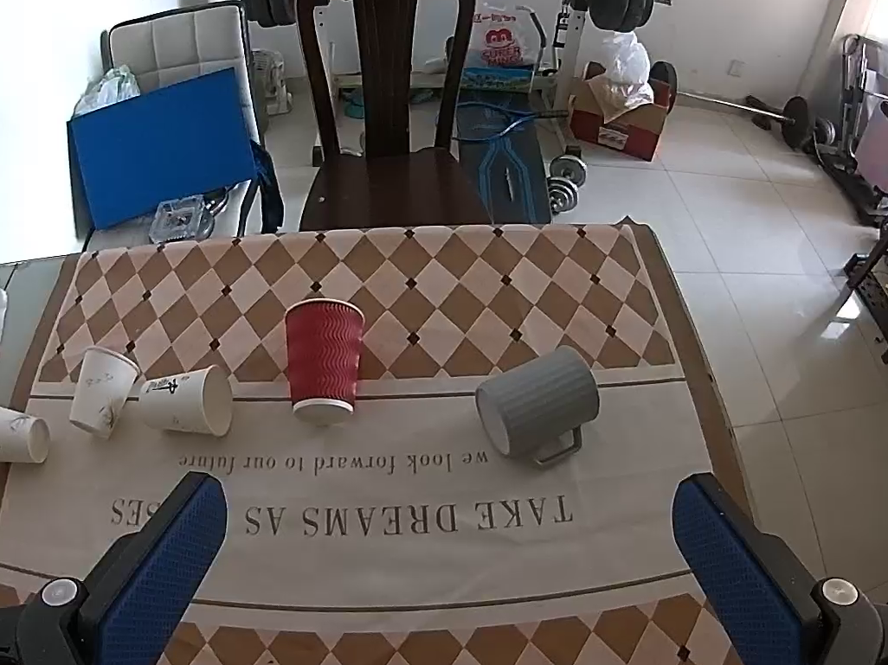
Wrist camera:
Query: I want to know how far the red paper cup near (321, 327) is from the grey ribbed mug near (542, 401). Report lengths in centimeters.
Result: 23.6
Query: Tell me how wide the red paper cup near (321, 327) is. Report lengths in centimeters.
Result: 7.6
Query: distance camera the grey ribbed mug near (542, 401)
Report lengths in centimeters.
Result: 50.1
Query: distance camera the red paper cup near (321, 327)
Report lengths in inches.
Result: 21.3
